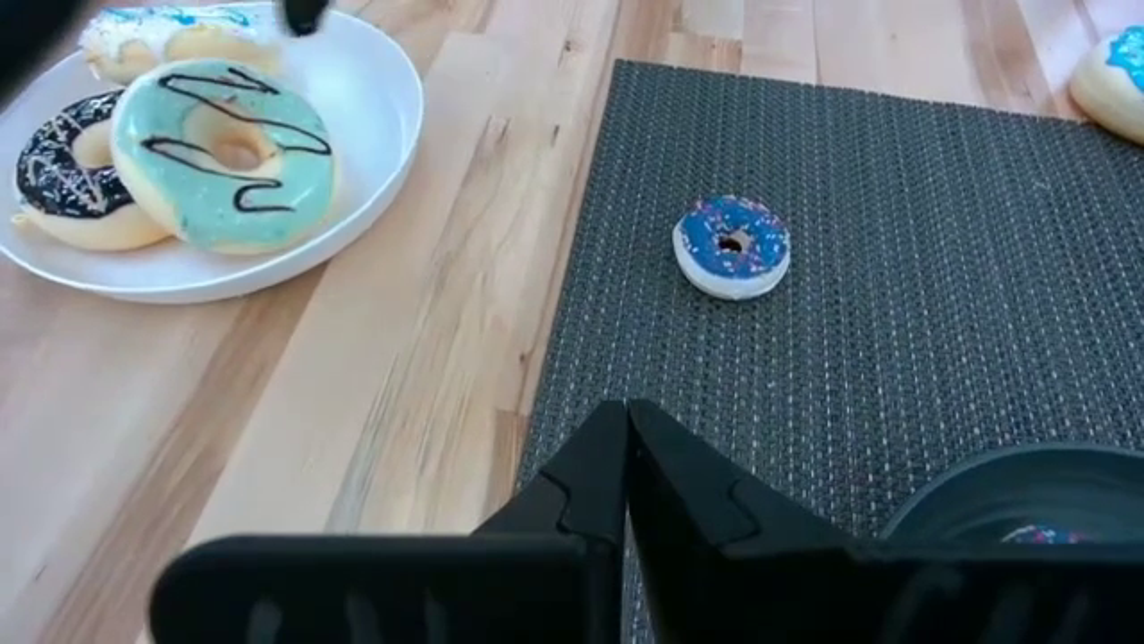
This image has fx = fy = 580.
In image coordinates, must the black round dish at 1062,485 move up or down to reach the blue-and-white donut at 733,238?
Answer:
up
Does the blue-and-white donut at 733,238 span less than 2cm in width? Return a boolean.
Answer:
false
Given the blue-and-white donut at 733,238, is the black round dish at 1062,485 left or right of it in the image?
Answer:
right
